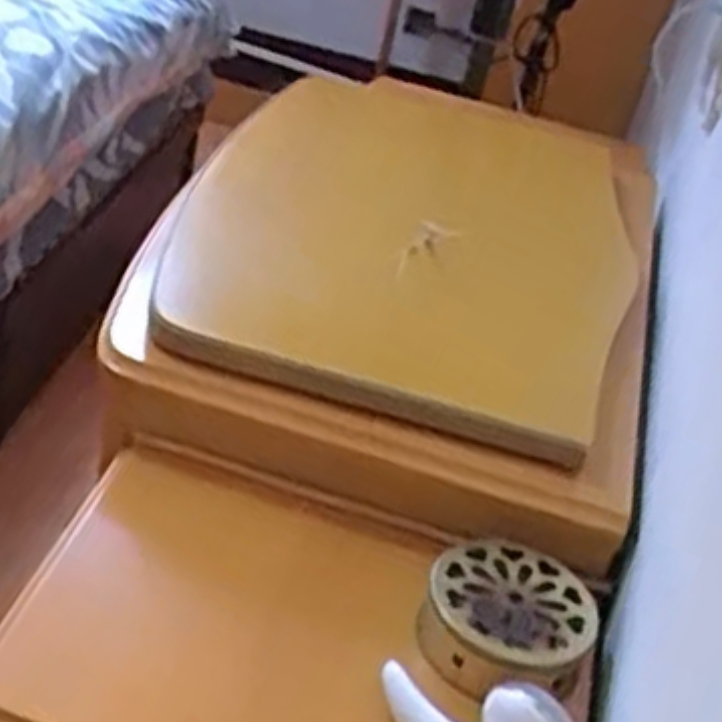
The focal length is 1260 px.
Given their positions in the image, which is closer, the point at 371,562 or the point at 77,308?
the point at 371,562

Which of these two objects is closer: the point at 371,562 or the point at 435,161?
the point at 371,562

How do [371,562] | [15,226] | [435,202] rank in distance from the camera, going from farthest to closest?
1. [15,226]
2. [435,202]
3. [371,562]

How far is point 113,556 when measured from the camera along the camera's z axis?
112.7cm

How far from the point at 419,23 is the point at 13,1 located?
121.5cm

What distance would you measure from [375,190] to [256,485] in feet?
1.704

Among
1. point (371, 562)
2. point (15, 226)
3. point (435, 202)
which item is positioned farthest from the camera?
point (15, 226)

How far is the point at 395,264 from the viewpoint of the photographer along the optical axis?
154.0 centimetres

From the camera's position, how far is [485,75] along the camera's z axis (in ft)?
8.329

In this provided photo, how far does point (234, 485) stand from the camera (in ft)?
3.969

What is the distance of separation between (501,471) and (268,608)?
0.792 feet

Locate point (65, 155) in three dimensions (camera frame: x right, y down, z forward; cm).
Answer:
(-41.8, -29.0, 174.2)

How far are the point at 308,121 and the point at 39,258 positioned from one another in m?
0.464

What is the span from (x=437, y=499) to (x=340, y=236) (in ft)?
1.660

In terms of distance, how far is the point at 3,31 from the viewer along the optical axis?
1718mm

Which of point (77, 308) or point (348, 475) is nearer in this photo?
point (348, 475)

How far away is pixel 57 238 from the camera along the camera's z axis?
6.009ft

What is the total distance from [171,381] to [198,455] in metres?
0.078

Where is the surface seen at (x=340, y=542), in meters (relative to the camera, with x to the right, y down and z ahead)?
(-0.019, 0.162, 1.147)

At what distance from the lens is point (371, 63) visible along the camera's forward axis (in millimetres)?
2645

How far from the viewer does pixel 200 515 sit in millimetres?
1160

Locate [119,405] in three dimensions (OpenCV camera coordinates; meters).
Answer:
(-0.232, 0.043, 1.200)

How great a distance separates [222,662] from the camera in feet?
3.528
